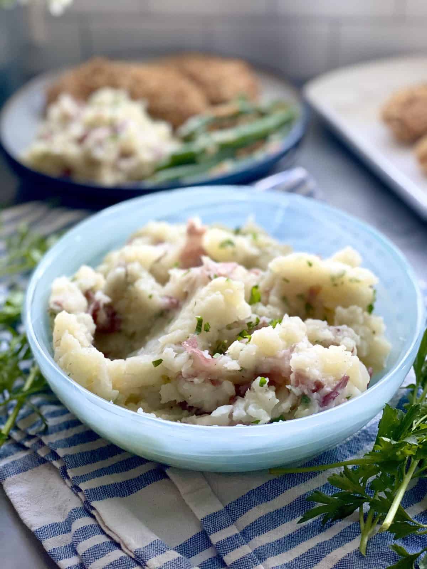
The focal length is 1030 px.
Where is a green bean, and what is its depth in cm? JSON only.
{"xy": [225, 141], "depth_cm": 72.6}
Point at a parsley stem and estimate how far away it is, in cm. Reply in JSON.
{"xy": [316, 468], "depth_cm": 47.7}
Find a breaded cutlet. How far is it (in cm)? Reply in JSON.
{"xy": [218, 75], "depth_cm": 78.6}
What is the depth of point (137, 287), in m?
0.52
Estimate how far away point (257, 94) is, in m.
0.80
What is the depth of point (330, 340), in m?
0.50
